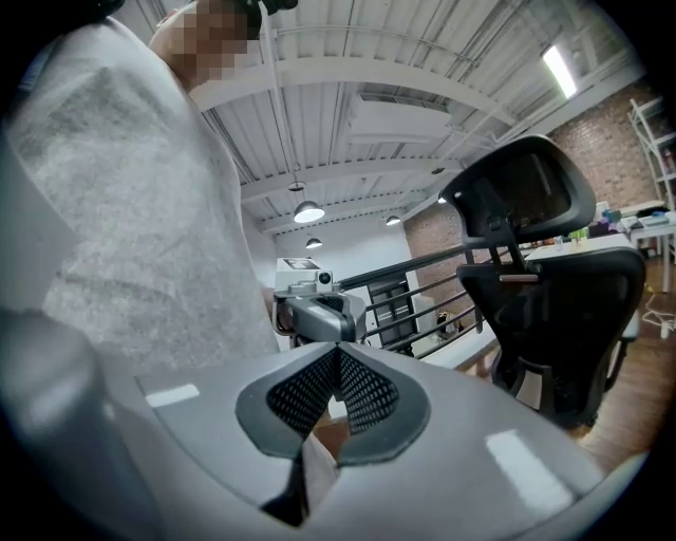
What distance separates the surface at (x=405, y=164) from the camera? -> About 2.89 m from the camera.
What distance separates the surface at (x=395, y=190) from the camera? -> About 4.65 m from the camera.
What distance separates the surface at (x=395, y=234) from the camera? -> About 6.29 m from the camera.
What distance separates the surface at (x=344, y=136) from the camera? -> About 2.04 m from the camera.
What distance separates the surface at (x=480, y=335) from the camera? -> About 1.13 m from the camera.
What distance separates the surface at (x=375, y=290) from the camera? -> About 7.01 m from the camera.
